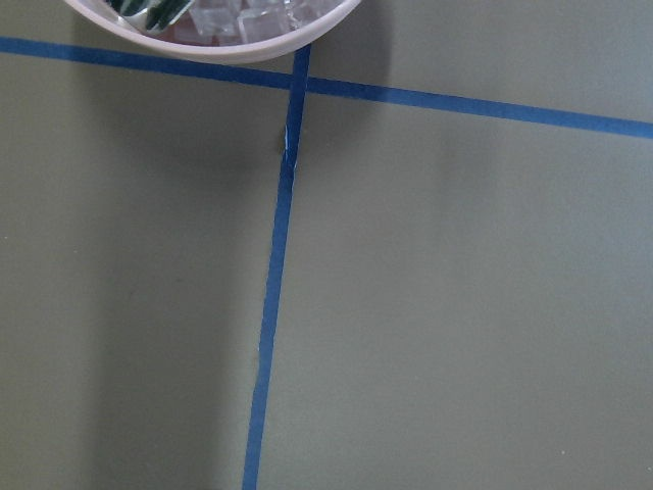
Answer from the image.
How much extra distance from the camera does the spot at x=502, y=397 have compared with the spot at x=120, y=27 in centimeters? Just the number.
10.0
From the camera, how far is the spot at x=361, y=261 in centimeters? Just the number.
31.7
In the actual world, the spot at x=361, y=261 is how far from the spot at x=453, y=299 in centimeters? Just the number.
6.8
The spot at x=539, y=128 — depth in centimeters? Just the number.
31.4
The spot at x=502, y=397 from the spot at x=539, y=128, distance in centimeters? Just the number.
18.5
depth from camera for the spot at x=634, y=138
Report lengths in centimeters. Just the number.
31.6
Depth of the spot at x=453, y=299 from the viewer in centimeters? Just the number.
32.0
